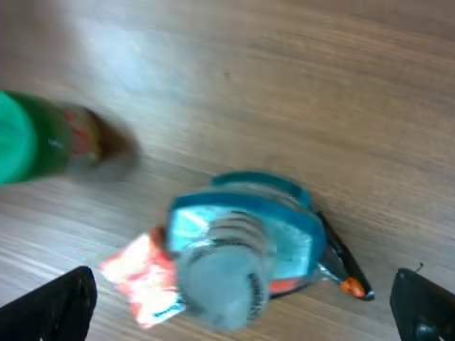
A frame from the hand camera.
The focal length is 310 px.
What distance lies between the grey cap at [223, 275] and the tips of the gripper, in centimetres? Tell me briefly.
The gap is 0.9 centimeters.
